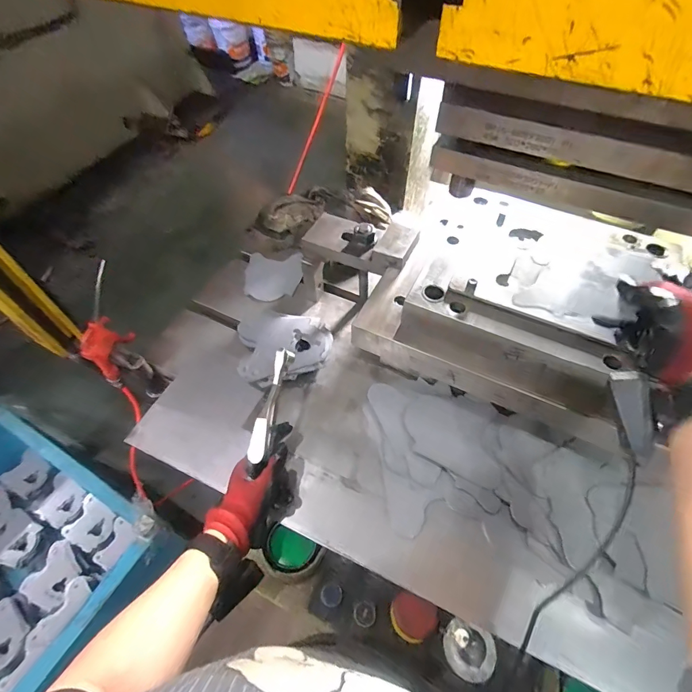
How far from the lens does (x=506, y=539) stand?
518 mm

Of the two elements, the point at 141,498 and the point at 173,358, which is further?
the point at 141,498

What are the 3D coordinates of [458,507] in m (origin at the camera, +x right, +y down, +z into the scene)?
(0.154, 0.222, 0.538)

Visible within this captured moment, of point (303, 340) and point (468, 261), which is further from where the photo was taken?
point (303, 340)

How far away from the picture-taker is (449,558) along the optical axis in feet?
1.738

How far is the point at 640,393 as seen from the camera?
0.355 meters

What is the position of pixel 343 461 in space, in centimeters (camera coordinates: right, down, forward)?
(-0.3, 17.4, 59.2)

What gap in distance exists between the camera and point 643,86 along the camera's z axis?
7.14 inches

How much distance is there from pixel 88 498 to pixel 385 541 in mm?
1115

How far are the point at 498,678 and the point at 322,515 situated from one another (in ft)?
0.977

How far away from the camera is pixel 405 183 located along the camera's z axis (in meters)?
0.897

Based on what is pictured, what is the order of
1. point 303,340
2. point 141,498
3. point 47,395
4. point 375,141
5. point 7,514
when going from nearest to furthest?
point 303,340
point 375,141
point 141,498
point 7,514
point 47,395

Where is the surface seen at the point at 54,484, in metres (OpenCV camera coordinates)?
(-0.936, 0.445, 1.265)

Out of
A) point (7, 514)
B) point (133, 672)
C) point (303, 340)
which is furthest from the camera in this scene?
point (7, 514)

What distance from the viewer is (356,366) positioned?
2.239ft

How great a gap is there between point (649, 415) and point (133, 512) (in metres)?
1.127

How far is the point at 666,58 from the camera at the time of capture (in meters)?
0.171

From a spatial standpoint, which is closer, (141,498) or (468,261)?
(468,261)

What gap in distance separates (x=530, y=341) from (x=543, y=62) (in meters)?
0.342

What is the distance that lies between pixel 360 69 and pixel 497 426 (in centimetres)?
70.2

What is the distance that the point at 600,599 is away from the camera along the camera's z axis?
47.9 centimetres

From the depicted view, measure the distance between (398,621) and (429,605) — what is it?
48 millimetres

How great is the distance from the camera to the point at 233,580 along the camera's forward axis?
1.544ft
